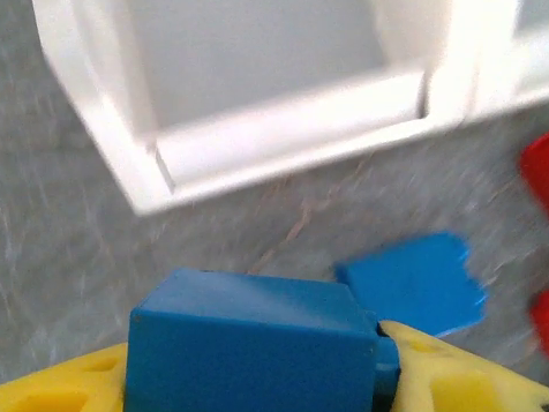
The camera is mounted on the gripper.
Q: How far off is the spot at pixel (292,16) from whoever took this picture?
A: 19.1 cm
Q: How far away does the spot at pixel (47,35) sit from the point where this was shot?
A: 11.2 cm
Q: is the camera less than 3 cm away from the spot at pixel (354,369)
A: No
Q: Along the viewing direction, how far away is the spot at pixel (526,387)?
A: 6.9 cm
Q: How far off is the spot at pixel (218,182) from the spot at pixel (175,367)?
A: 9.3 cm
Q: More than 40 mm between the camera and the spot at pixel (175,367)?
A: Yes
